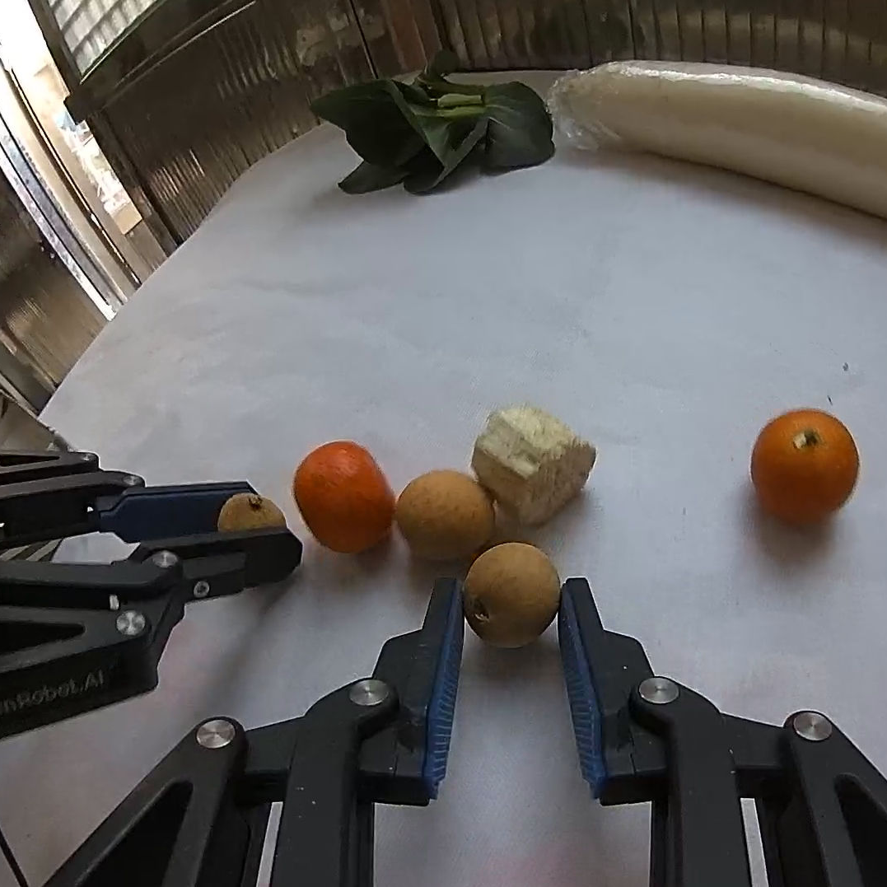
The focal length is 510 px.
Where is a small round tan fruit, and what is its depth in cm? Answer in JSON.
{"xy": [512, 585], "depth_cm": 11.5}
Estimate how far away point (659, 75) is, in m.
0.212
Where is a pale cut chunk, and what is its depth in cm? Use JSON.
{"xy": [530, 459], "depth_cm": 13.2}
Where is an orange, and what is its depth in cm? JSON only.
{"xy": [805, 455], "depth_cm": 11.4}
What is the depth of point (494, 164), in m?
0.279
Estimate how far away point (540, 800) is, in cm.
10.8
